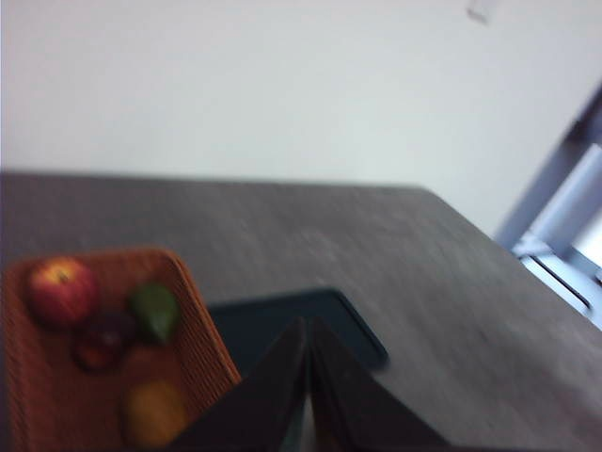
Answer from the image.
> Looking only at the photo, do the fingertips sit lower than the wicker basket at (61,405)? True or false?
false
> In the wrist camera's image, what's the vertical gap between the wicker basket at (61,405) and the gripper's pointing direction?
down by 23.8 cm
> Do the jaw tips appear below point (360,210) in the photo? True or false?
true
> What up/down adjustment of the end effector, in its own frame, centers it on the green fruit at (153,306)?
down by 18.5 cm
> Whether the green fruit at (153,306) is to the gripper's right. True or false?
false
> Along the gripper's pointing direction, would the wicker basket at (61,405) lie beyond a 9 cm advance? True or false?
true
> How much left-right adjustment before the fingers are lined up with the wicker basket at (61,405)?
left by 24.1 cm
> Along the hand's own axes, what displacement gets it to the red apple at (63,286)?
left by 25.6 cm, down by 14.4 cm, forward by 29.2 cm
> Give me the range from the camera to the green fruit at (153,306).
48.8 cm
